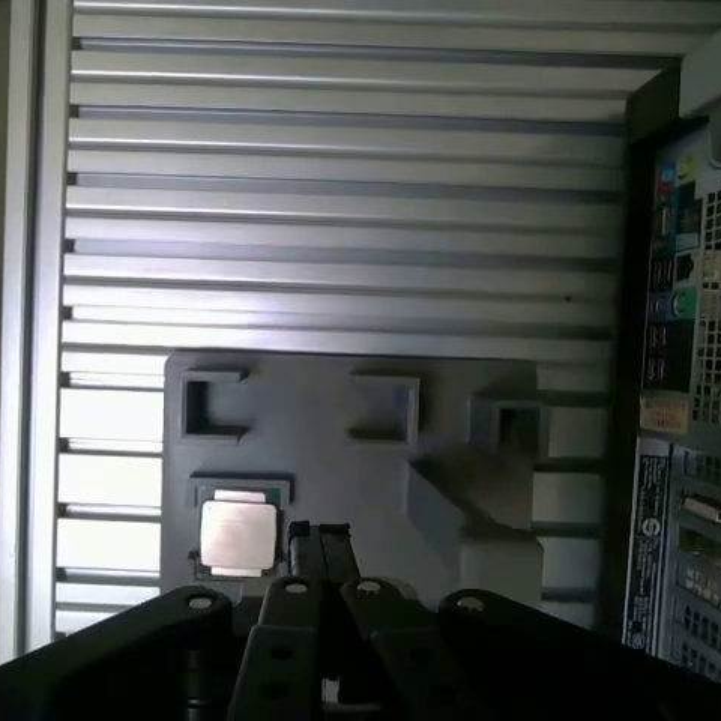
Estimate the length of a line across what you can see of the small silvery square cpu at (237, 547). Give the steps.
Actual span ~ 4.5 cm
Opposite edges: (236, 577), (241, 502)
Apparent span = sqrt((241 - 236)**2 + (577 - 502)**2) = 75 px
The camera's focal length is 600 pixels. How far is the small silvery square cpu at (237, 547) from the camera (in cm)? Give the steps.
Depth = focal length * actual span / apparent span = 600 * 4.5 / 75 = 36.0 cm
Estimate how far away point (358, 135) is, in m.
0.35
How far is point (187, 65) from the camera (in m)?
0.35
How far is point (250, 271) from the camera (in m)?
0.35
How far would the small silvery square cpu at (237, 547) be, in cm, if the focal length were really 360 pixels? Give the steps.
Depth = focal length * actual span / apparent span = 360 * 4.5 / 75 = 21.6 cm
